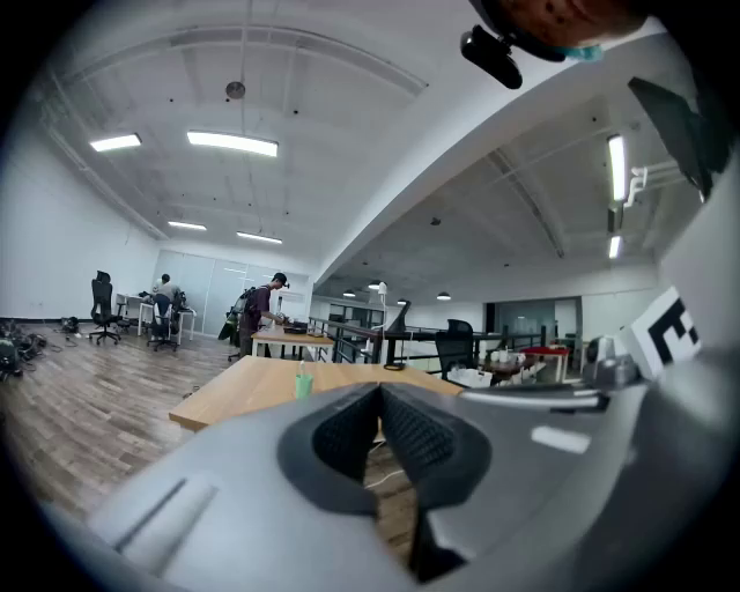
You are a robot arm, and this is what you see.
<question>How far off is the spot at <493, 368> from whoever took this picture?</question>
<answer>4.5 feet or so.</answer>
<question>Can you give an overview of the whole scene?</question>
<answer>A grey gripper with dark fingers fills the foreground, in front of a light wooden table with a small green object on it. Behind it, a person in a dark cap stands at another table, and someone else is at a desk further back on the left. The room has white walls, long ceiling lights and a black railing, with office chairs and more tables around, and part of a person's head shows at the top edge.</answer>
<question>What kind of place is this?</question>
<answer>An open office or workshop with a wood-look floor</answer>
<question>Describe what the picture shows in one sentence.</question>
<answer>A wide-angle view past a gripper's dark, textured fingers shows a wooden table with a green object on it, in a bright room with desks, chairs and people.</answer>
